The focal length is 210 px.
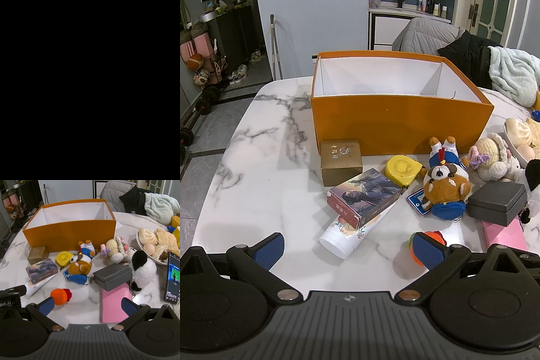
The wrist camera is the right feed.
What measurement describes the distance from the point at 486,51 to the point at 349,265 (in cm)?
84.1

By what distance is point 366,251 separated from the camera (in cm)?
25.6

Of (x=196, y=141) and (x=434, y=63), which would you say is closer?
(x=434, y=63)

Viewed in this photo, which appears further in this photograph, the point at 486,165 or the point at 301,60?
the point at 301,60

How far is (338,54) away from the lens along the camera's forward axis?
39.1 centimetres

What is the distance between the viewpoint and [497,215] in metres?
0.232

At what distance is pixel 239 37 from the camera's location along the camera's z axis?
210.4 centimetres

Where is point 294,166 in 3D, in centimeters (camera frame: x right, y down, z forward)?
(-11.0, -2.2, 33.7)

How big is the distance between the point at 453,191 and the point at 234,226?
0.316 metres

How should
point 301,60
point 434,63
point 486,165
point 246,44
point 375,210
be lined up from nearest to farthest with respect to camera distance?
point 375,210
point 486,165
point 434,63
point 301,60
point 246,44

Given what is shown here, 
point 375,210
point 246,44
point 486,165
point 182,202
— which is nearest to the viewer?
point 375,210

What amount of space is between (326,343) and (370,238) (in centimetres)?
23.2

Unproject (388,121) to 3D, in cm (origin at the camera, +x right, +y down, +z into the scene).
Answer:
(4.2, -8.7, 29.7)

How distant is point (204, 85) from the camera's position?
1.847 meters

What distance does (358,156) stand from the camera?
11.64 inches

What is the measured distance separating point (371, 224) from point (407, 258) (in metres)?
0.066

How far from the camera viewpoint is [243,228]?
26.5 centimetres

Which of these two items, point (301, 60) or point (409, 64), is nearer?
point (409, 64)

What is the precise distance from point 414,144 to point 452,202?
0.417ft

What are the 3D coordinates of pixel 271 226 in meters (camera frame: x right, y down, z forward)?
(-0.125, 0.065, 0.270)

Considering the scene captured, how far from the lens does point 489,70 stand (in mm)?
604

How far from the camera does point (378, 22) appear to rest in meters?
1.448

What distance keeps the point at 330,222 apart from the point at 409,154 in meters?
0.183
